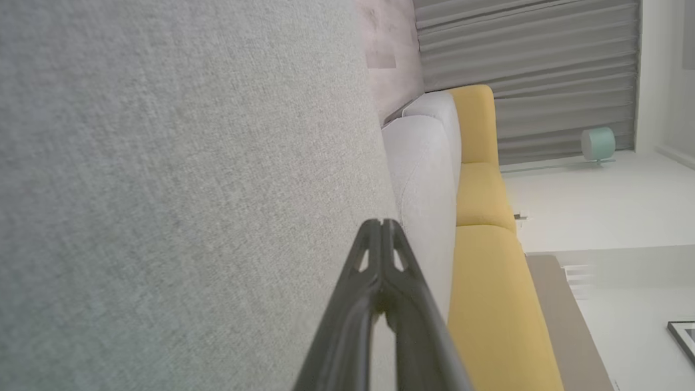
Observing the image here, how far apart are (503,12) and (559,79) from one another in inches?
33.29

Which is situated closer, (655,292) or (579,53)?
(655,292)

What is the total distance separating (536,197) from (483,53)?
5.179ft

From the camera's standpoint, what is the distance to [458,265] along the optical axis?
135.7cm

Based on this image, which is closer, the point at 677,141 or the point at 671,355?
the point at 671,355

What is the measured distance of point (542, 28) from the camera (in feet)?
9.557

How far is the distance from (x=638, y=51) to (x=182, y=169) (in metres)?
3.970

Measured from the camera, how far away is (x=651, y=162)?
8.713ft

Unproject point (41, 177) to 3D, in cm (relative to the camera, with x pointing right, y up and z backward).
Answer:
(-9.5, 0.6, -10.6)

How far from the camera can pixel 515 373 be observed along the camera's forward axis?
824 millimetres

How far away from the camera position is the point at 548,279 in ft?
5.143

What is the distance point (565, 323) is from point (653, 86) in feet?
9.459

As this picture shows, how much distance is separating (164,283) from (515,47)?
145.04 inches

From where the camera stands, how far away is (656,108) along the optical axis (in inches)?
109.57

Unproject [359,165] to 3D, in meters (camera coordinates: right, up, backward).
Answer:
(0.012, 0.031, -0.331)

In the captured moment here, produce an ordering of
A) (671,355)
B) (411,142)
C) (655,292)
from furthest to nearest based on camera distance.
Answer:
(655,292) → (671,355) → (411,142)

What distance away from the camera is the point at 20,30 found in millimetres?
103

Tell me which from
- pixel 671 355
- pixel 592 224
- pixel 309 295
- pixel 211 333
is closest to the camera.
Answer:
pixel 211 333

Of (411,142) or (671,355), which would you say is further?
(671,355)

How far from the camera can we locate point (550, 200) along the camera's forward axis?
95.39 inches

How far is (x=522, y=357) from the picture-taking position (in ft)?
2.840

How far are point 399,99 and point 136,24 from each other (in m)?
2.228

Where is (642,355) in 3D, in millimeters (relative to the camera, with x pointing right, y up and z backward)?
(1348, -734, -1308)
